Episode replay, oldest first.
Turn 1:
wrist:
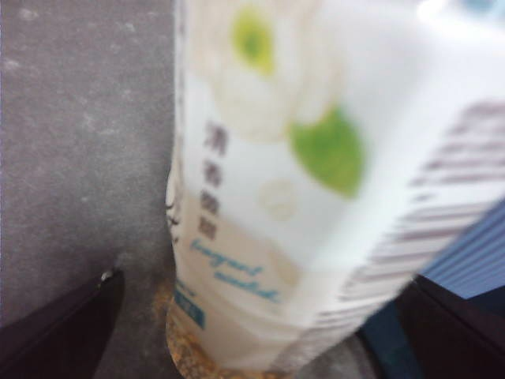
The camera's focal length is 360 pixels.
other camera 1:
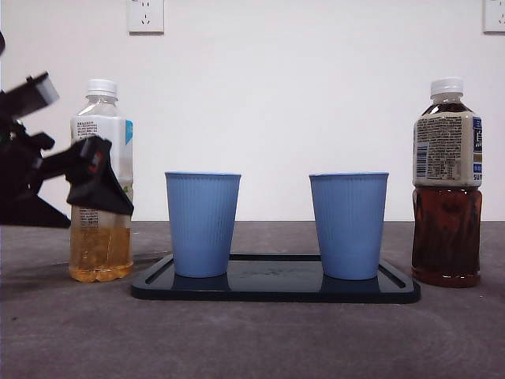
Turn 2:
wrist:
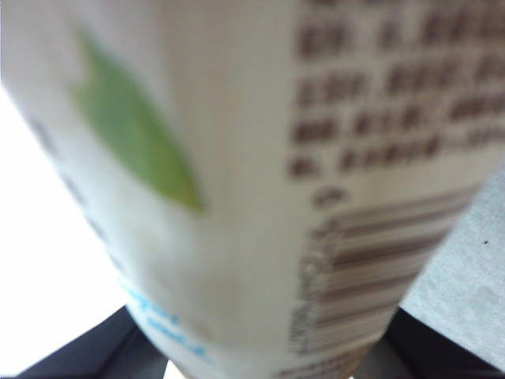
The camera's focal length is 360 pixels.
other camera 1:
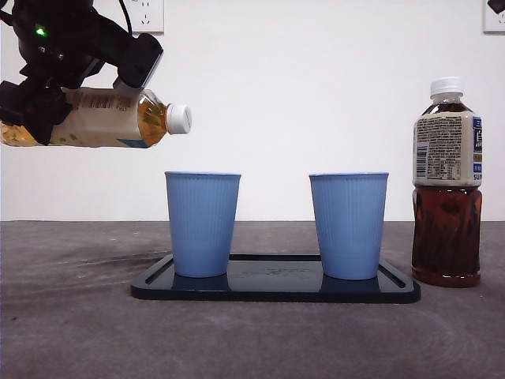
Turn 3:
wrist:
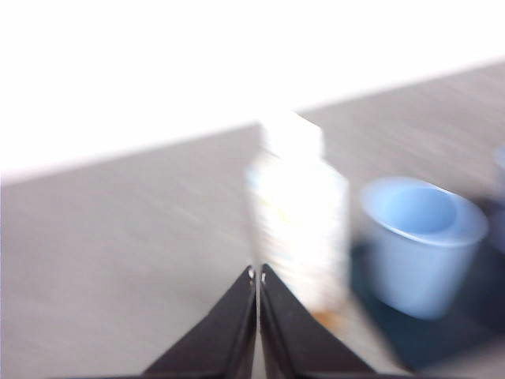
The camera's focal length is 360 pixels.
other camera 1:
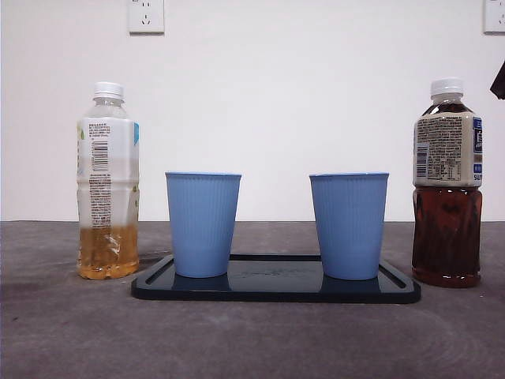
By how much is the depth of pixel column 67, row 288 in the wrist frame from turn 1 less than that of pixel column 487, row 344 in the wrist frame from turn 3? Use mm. 148 mm
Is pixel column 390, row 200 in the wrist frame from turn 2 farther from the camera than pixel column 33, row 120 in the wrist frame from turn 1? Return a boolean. False
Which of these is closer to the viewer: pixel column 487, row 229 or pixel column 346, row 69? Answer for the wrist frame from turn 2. Pixel column 346, row 69
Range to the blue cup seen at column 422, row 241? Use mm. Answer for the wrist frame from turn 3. 287 mm
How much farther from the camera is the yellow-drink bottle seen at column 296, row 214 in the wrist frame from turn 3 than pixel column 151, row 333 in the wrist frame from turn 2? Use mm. 163 mm
